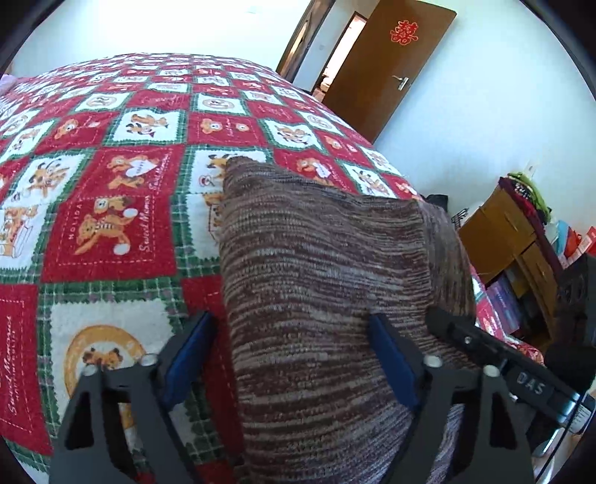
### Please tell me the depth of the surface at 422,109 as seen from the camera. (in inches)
55.8 inches

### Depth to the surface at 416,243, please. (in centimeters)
15.8 centimeters

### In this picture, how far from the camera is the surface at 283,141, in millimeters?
262 millimeters

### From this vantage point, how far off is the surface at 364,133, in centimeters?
191.4 centimeters

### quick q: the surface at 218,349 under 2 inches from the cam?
no

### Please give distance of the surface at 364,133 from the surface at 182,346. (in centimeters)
232.7 centimeters

